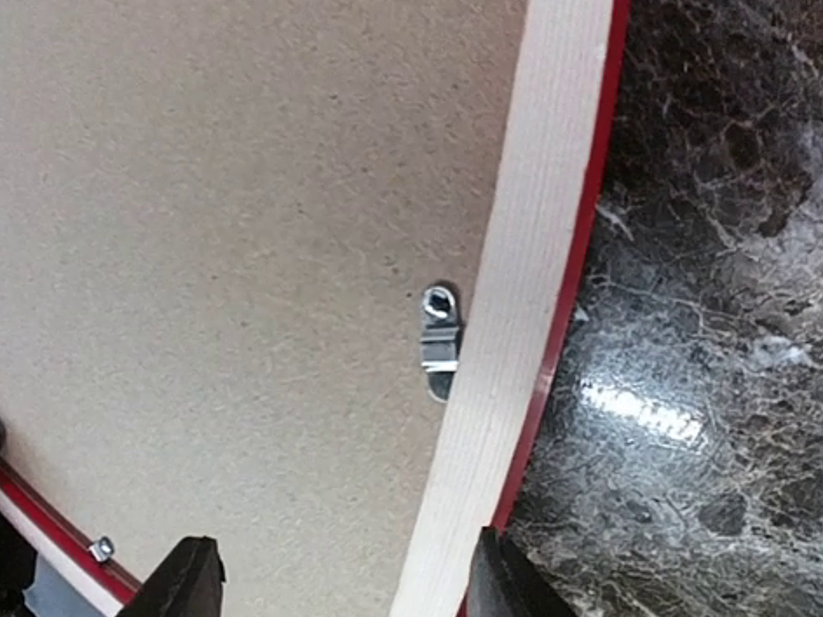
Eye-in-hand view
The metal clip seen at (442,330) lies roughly 7 centimetres from the fingertips.
